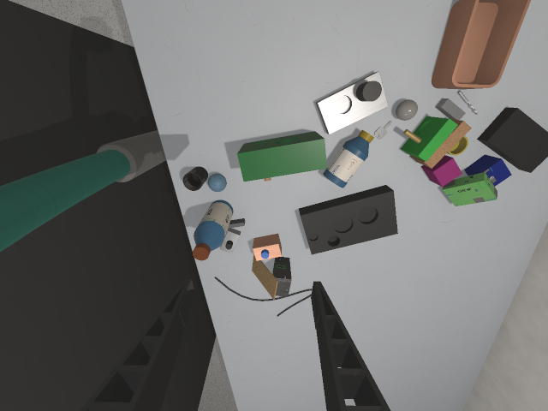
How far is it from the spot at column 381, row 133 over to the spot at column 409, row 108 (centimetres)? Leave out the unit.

7.0

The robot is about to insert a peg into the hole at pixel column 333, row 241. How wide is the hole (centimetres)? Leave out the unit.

3.1

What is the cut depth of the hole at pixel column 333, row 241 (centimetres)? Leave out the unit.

2.1

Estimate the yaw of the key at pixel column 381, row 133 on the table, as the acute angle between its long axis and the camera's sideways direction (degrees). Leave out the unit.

52

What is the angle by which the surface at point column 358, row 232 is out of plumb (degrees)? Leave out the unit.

90

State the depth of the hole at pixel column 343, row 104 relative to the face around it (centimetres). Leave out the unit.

1.1

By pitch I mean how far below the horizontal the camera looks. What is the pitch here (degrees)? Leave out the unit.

65

